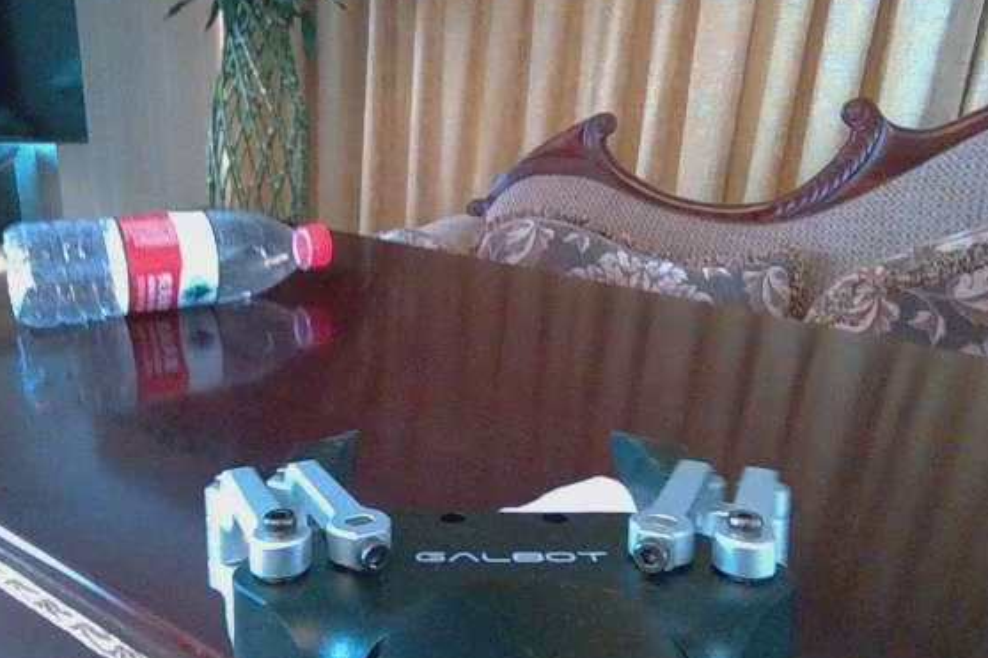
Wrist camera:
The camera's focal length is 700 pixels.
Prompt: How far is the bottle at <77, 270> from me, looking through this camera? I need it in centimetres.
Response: 40.9 cm.

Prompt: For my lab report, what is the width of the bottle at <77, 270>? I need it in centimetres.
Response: 6.1 cm.

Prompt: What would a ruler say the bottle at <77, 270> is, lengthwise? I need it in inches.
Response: 8.1 in.

